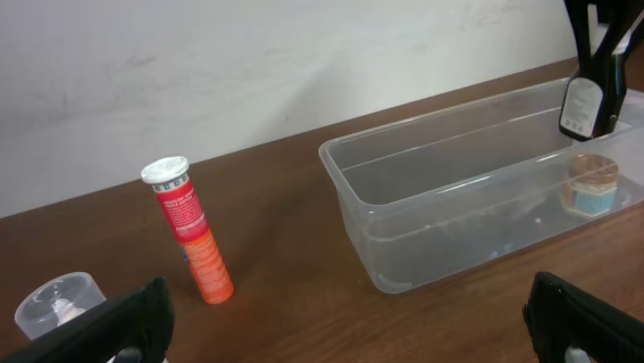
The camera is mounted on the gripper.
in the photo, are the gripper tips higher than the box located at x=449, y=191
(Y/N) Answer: N
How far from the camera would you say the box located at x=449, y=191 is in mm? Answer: 272 millimeters
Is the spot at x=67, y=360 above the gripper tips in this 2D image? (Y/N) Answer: N
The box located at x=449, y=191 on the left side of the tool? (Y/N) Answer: N
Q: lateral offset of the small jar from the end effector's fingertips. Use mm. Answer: Right 217 millimeters
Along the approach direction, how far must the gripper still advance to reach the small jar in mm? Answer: 220 millimeters
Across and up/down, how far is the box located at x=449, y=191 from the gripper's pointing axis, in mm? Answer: Right 71 millimeters / down 66 millimeters
